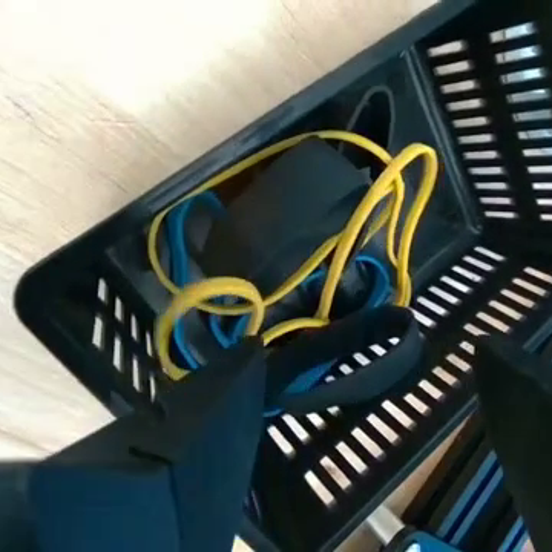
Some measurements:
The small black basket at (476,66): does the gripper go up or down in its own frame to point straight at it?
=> up
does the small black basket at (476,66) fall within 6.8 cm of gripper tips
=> no
